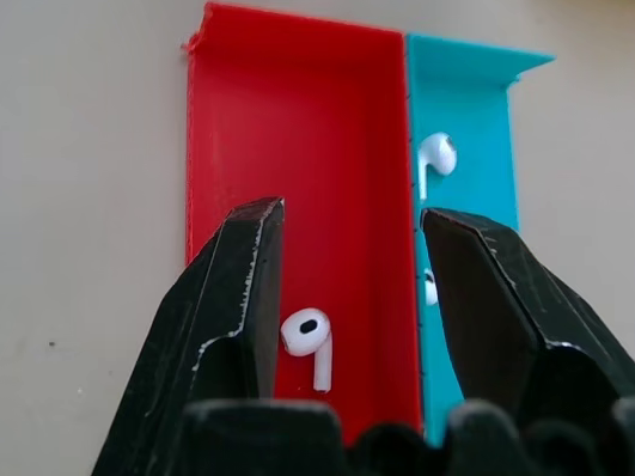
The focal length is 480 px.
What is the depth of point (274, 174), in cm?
17.9
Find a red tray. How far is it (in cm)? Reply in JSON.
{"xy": [297, 102], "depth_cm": 18.6}
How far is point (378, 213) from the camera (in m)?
0.183
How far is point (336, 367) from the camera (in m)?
0.174
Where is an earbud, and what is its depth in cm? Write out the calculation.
Position in the image: (305, 331)
Endpoints: (286, 350), (331, 350)
Size in the image = 331 - 286 = 45 px
Actual size ≈ 1.6 cm
Depth = focal length × actual size / size in the image = 480 × 1.6 / 45 = 17.1 cm
